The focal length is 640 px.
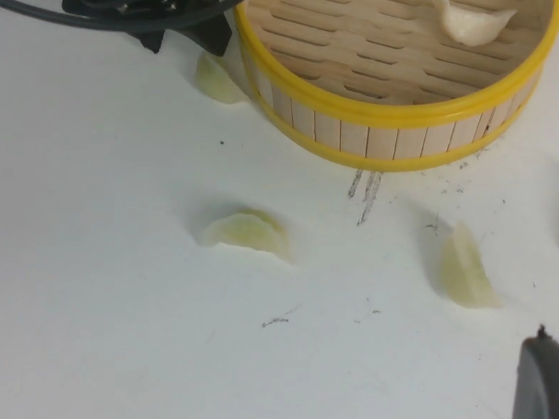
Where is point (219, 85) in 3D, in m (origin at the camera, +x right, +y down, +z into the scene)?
(-0.043, -0.090, 0.473)

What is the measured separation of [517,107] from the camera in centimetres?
43.3

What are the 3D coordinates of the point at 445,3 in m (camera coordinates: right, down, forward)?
(0.113, -0.140, 0.434)

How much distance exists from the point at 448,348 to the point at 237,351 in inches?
5.08

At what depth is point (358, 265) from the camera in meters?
0.41

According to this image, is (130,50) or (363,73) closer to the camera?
(363,73)

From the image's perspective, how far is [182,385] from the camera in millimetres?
387

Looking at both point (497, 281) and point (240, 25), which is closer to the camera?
point (497, 281)

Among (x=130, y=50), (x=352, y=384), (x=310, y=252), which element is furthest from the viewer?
(x=130, y=50)

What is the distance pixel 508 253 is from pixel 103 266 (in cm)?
26.4

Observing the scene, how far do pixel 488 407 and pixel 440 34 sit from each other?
0.26m

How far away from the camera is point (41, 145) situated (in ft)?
1.55

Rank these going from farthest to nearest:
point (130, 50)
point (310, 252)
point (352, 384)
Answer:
point (130, 50)
point (310, 252)
point (352, 384)

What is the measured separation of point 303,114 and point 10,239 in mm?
212

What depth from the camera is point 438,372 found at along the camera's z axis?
376 mm

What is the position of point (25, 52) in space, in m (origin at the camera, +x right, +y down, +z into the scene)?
(-0.196, -0.121, 0.515)

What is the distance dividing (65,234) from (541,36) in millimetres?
346

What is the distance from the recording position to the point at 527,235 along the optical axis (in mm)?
412

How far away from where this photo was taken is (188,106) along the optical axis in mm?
480

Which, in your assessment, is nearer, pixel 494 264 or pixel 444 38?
pixel 494 264

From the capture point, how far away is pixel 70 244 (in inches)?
17.15

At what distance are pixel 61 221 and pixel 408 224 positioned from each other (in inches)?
9.19

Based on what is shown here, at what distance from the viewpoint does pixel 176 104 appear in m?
0.48
